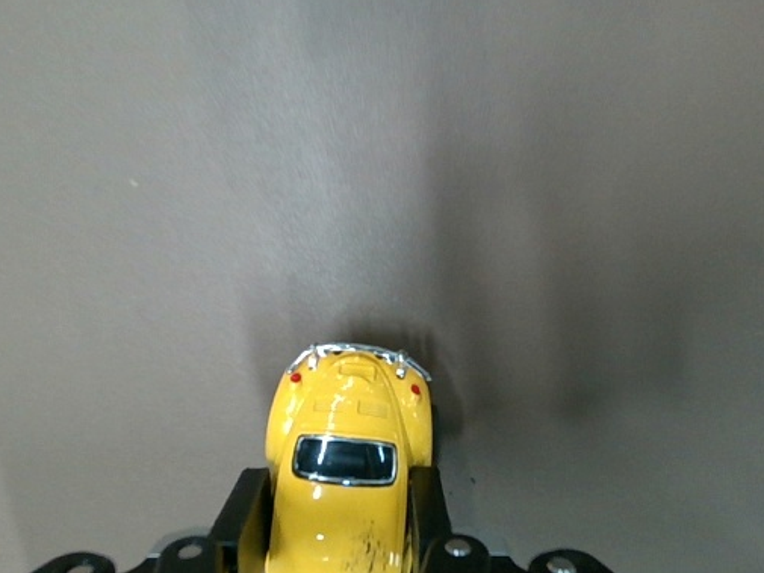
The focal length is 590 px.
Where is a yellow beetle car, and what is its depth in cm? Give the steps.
Position in the image: (348, 430)
Edges: (274, 487), (406, 495)
Span in pixels = √((406 − 274)² + (495 − 487)²) = 132 px
Actual span ≈ 3.3 cm
Depth = focal length × actual span ÷ span in pixels = 590 × 3.3 ÷ 132 = 14.8 cm
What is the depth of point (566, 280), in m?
0.173
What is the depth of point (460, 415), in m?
0.183
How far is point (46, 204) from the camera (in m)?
0.181
